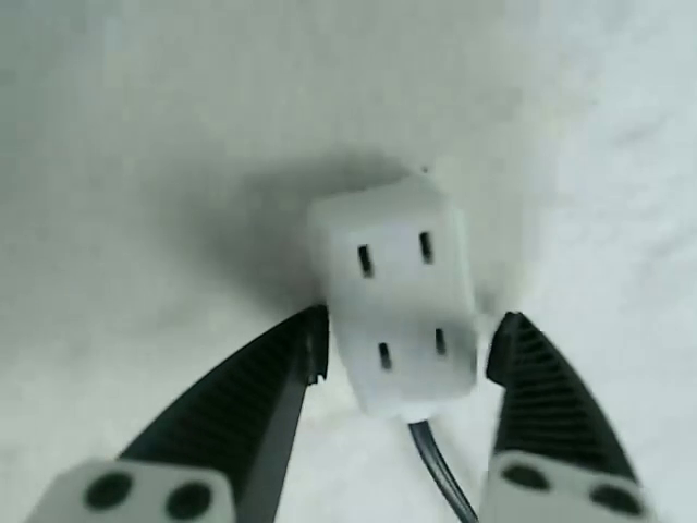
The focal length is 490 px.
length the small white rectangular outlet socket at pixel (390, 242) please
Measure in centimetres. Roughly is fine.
6
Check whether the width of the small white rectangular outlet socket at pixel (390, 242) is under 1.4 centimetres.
no
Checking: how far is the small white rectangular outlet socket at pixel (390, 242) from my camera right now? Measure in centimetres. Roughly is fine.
10
